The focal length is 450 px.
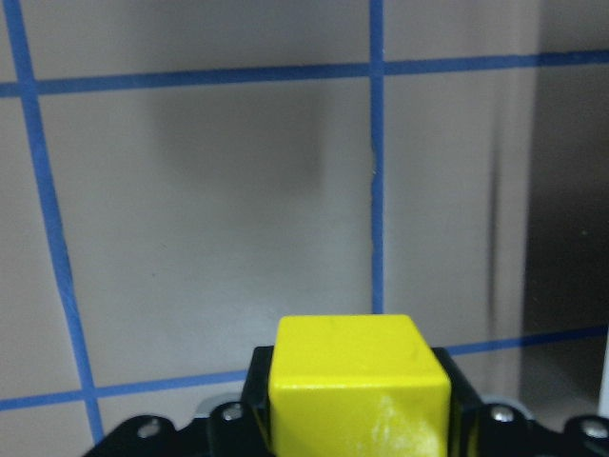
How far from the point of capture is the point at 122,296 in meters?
0.352

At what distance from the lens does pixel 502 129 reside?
354mm

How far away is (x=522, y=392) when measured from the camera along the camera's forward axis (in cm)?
42.6

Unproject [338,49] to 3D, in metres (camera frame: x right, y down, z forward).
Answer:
(0.019, -0.130, 0.324)

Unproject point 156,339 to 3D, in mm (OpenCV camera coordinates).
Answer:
(-129, 92, 367)

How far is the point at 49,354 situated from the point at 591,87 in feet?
1.591

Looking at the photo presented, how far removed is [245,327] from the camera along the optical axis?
0.375 metres

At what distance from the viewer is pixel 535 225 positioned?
38.0 cm

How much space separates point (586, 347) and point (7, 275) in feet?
1.659

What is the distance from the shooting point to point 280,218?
0.353 m

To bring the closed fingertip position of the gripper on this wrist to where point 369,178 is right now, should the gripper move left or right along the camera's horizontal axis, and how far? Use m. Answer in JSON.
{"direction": "right", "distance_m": 0.034}

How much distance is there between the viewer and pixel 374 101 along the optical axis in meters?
0.338

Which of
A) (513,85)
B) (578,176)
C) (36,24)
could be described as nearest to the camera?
(36,24)

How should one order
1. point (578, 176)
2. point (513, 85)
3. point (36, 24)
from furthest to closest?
point (578, 176)
point (513, 85)
point (36, 24)

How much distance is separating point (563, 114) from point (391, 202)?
0.155 metres

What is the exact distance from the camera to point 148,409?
385mm

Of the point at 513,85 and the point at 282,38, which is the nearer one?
the point at 282,38

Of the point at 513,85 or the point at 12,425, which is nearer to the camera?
the point at 513,85

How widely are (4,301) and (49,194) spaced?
95 millimetres

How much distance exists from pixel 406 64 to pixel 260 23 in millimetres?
111

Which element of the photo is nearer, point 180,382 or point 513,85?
point 513,85

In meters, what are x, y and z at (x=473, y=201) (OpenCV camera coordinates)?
(0.133, -0.022, 0.368)

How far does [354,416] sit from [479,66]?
0.303 metres

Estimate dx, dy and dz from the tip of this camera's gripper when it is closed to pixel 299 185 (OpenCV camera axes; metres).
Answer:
(-0.022, -0.072, 0.189)

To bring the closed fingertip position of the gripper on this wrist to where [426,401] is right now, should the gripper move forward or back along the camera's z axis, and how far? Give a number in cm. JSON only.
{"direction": "back", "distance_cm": 3.9}

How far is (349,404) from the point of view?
12.0 centimetres

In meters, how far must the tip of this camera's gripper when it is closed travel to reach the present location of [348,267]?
0.213
